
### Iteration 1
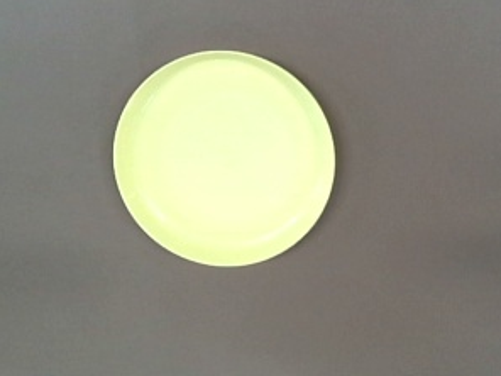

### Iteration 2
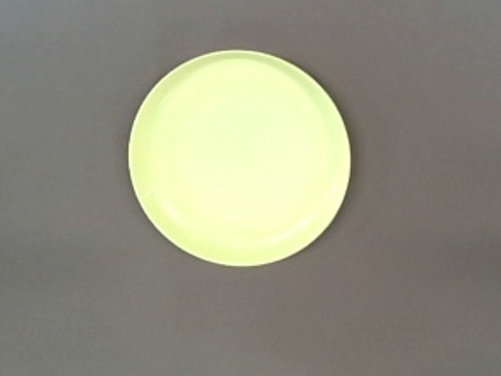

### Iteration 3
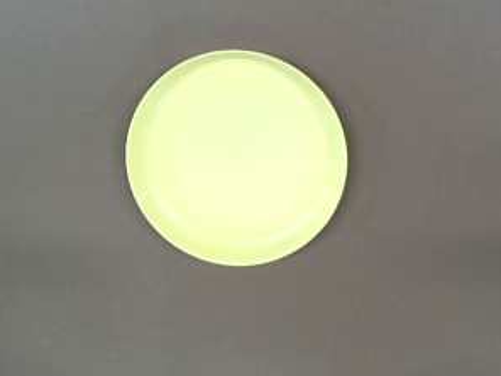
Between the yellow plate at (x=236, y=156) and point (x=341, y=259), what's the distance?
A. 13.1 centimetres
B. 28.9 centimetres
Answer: A
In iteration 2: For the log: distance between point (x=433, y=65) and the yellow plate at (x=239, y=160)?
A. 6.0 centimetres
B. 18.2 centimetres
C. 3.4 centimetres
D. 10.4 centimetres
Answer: B
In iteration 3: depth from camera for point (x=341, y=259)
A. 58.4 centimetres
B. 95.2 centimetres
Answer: A
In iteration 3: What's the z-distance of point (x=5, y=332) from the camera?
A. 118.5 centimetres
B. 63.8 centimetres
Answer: B
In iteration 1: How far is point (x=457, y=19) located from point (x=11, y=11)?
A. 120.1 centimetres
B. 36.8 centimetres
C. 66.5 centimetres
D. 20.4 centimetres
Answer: B
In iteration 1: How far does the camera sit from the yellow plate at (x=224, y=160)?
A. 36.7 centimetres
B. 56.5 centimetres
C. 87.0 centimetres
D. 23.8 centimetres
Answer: B
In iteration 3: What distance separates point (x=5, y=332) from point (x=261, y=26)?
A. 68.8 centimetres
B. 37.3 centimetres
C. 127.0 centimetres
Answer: B
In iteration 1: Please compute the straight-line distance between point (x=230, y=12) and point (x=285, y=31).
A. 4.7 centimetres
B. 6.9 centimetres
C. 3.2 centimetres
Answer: A
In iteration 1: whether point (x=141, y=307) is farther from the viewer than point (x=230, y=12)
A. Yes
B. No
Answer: A
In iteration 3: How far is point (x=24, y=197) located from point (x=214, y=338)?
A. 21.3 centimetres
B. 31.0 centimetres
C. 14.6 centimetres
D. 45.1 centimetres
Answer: A
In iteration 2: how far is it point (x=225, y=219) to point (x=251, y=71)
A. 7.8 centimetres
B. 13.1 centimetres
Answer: B
